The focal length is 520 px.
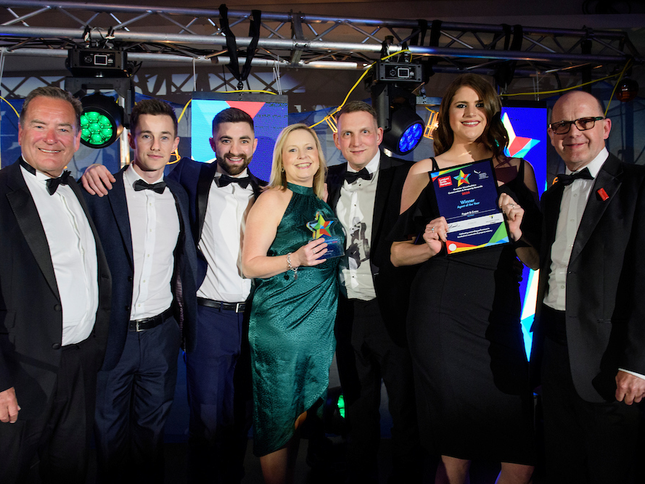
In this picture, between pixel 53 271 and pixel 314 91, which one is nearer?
pixel 53 271

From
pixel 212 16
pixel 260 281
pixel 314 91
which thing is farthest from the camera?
pixel 314 91

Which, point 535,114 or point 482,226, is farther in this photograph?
point 535,114

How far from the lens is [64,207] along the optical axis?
231 centimetres

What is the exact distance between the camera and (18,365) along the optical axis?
2.09 m

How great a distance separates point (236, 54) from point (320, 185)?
6.52 ft

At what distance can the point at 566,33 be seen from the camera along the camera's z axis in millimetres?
4468

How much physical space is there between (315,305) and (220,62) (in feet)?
8.65

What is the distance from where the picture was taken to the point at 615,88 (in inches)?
182

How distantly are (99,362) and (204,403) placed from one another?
0.64 m

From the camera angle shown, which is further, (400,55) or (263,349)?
(400,55)

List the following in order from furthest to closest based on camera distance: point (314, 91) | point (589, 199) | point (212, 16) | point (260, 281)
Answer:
point (314, 91)
point (212, 16)
point (260, 281)
point (589, 199)

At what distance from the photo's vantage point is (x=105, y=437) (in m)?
2.63

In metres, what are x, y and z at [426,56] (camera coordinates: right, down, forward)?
(0.89, -1.58, 4.42)

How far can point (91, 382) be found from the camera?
2.39m

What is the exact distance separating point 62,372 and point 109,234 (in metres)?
0.71

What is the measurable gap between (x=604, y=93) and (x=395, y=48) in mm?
2465

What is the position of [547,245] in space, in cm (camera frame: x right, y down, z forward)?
(98, 2, 228)

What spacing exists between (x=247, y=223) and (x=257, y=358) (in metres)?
0.66

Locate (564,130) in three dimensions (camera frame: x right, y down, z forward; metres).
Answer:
(1.04, -0.48, 2.24)

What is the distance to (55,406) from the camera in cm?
226

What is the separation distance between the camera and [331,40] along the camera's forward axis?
4993 millimetres

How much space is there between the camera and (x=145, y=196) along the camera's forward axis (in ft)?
8.93
